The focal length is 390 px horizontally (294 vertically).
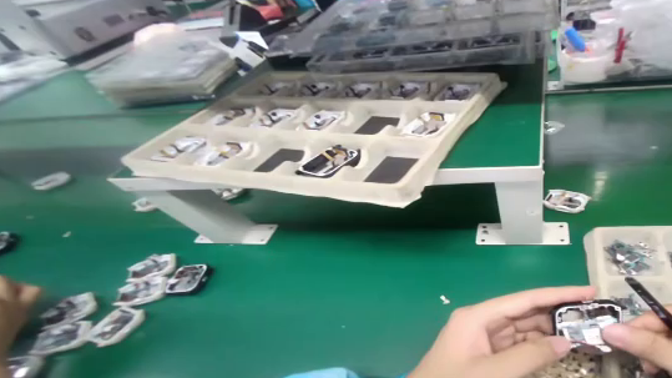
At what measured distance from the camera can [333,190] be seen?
0.31 metres

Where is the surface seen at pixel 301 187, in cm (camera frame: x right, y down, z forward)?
(-2.4, -0.1, 33.4)

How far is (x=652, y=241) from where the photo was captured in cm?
28.7

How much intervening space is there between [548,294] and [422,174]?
146mm

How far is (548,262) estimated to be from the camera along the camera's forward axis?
357 mm

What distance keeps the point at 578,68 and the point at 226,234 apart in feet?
2.02

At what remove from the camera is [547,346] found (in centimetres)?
18.4

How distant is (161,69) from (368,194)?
0.88m

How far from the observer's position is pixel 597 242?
307 millimetres

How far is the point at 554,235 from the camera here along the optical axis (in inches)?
14.16

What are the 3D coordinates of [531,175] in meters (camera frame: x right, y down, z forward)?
(0.148, -0.019, 0.283)

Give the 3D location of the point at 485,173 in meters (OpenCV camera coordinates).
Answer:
(0.113, -0.020, 0.296)

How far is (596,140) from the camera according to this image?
675mm

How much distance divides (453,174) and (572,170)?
23.10 inches

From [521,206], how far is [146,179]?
346 mm

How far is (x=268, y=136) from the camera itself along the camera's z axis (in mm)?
418

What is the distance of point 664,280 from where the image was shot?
9.81 inches
